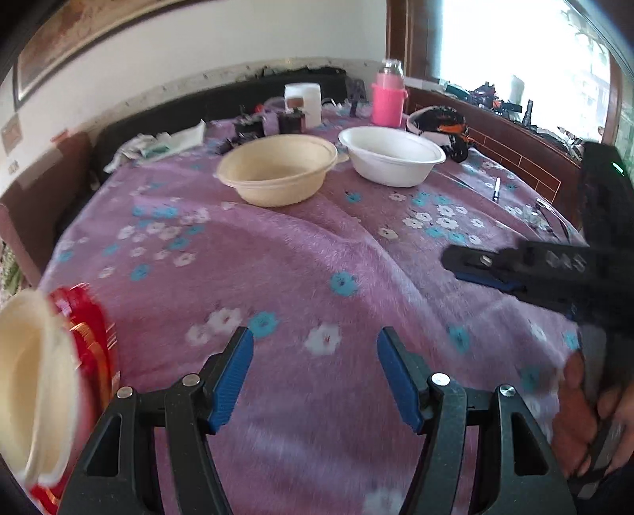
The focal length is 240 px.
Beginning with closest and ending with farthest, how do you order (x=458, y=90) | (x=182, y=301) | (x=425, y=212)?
(x=182, y=301)
(x=425, y=212)
(x=458, y=90)

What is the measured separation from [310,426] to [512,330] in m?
0.178

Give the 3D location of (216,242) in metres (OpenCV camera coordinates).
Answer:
(-0.101, -0.024, 0.232)

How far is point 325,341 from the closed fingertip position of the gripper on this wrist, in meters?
0.034

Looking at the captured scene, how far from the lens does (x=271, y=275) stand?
7.95 inches

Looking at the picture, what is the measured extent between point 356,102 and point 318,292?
618mm

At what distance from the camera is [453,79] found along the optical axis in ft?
3.326

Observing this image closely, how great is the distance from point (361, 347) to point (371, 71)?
6.881ft

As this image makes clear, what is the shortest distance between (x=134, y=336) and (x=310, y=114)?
538 millimetres

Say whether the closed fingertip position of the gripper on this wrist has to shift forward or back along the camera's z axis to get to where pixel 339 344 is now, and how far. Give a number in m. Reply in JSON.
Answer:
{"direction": "forward", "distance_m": 0.027}

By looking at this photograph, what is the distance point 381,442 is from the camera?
4.35 inches

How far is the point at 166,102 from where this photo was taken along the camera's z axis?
42.86 inches

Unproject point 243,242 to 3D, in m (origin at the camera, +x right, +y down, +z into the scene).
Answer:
(-0.071, -0.024, 0.232)

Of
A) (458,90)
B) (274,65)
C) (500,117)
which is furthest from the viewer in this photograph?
(274,65)

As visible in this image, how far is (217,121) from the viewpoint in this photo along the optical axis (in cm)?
57.9

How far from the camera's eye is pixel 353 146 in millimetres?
275

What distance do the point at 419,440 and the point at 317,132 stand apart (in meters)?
0.544

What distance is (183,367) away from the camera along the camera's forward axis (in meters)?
0.142

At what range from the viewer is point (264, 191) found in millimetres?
239

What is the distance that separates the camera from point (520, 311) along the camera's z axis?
6.45 inches

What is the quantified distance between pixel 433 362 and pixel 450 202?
23.6cm

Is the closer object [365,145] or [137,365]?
[137,365]

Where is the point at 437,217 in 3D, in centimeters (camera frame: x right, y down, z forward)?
(14.6, -5.9, 26.2)

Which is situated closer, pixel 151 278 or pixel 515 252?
pixel 515 252

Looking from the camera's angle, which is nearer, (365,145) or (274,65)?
(365,145)

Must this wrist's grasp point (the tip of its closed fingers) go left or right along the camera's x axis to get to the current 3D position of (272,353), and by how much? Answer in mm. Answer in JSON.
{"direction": "left", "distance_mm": 29}

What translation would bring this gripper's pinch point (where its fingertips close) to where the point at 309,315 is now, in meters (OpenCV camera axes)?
(-0.004, 0.001, 0.044)
